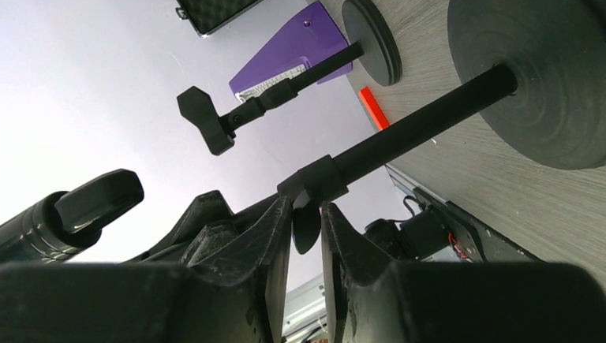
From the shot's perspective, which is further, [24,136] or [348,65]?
[24,136]

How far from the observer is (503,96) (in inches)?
6.55

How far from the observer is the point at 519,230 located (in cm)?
29.1

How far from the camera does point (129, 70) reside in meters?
0.723

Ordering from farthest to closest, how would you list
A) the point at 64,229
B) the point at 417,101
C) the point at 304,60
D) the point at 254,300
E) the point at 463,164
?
the point at 304,60 → the point at 417,101 → the point at 463,164 → the point at 64,229 → the point at 254,300

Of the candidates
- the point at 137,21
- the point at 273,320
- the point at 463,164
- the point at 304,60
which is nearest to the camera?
the point at 273,320

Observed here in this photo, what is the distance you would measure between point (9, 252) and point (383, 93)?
0.432 m

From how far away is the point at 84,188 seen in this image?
0.155 m

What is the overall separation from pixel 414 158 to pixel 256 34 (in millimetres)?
433

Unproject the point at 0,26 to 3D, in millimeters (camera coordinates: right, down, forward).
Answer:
(-607, -292, 693)

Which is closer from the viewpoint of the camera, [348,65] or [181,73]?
[348,65]

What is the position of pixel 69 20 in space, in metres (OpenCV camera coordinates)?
(-0.475, -0.308, 0.695)

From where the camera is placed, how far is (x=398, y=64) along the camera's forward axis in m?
0.348

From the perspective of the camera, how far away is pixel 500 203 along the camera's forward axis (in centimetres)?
29.9

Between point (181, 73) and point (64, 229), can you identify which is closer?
point (64, 229)

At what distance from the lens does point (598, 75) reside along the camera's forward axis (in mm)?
122

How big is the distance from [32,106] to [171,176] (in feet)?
1.043

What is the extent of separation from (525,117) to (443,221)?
0.336 meters

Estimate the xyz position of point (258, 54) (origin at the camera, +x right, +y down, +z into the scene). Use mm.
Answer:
(-72, -190, 554)

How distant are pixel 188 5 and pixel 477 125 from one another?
2.061 feet

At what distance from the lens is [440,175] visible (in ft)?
1.412

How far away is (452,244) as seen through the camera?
1.611 feet

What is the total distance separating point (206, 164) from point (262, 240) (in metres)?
0.714
